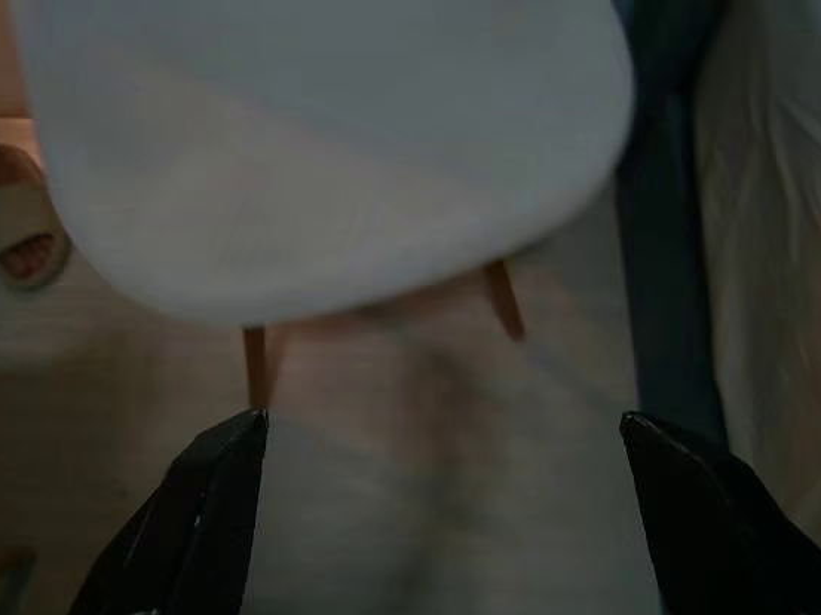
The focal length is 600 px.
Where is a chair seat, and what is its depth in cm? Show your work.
Position in the image: (324, 149)
Endpoints: (46, 162), (616, 162)
Size in pixels = 616 - 46 = 570 px
Real size ~ 39.9 cm
Distance = focal length * real size / size in pixels = 600 * 39.9 / 570 = 42.0 cm
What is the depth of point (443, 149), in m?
0.415
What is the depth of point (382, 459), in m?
0.799
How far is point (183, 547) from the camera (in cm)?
7.2
